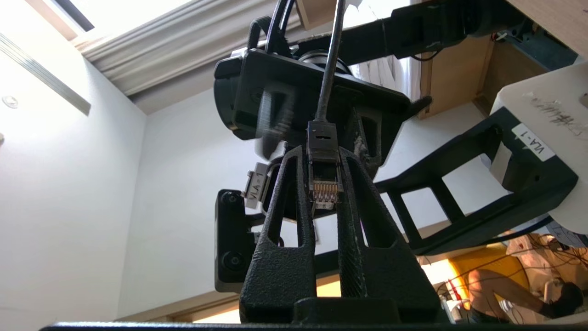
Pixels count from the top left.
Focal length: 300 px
From the lens, point (x=188, y=196) is about two hundred nineteen centimetres away.
The camera is separated from point (x=510, y=96) by twenty-seven centimetres.
distance from point (x=188, y=196) to point (x=449, y=95) is roughly one hundred eighty-four centimetres
The estimated distance from point (x=429, y=214) to point (x=122, y=175) is two hundred twenty-three centimetres.
Along the camera's viewing axis, point (x=51, y=313) is one hundred fifty-eight centimetres out.
The straight-line distance between point (x=51, y=313) and point (x=235, y=165) is one hundred thirty-three centimetres.
Of the two, point (x=449, y=95) and point (x=235, y=165), the farther is point (x=235, y=165).
